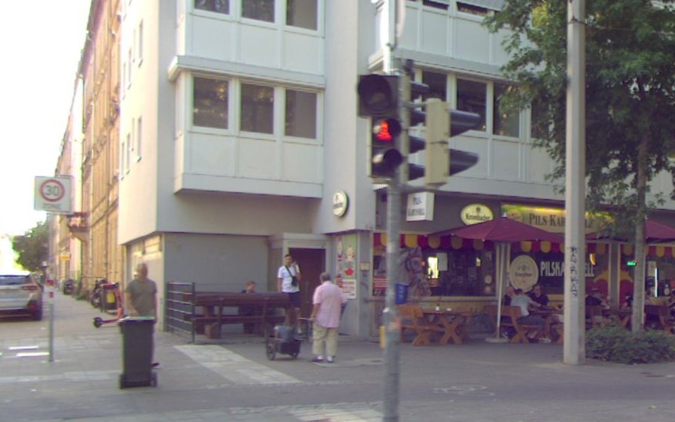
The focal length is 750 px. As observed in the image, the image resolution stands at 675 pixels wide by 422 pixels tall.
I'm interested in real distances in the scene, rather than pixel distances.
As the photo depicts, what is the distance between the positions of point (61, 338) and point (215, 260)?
4359 mm

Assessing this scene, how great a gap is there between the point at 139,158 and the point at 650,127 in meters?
13.9

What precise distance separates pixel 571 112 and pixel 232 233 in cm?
1028

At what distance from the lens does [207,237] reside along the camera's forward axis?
66.8 ft

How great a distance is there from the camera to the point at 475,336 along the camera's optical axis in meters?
17.6

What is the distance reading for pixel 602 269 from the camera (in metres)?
20.5

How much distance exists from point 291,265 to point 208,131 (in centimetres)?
369

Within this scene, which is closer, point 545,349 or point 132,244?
point 545,349

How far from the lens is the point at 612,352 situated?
1332cm

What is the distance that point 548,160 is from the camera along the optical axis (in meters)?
18.8

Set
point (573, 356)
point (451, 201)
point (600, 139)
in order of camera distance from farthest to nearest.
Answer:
point (451, 201) > point (600, 139) > point (573, 356)

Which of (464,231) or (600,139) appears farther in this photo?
(464,231)

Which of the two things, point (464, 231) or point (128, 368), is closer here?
point (128, 368)

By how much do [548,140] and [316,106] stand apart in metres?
6.05

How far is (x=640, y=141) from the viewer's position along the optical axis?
14556 mm

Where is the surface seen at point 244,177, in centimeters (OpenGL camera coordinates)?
(-220, 76, -1929)

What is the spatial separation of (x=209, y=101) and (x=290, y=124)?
2033mm

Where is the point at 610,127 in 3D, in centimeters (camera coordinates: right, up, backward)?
(569, 173, -1521)

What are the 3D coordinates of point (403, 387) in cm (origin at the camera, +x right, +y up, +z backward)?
(86, -220, -964)

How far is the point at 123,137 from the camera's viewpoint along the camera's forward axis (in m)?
26.7

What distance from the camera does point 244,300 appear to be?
56.5 feet

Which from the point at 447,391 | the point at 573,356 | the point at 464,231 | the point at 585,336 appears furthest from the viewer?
the point at 464,231

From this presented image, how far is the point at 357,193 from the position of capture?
17.7 m
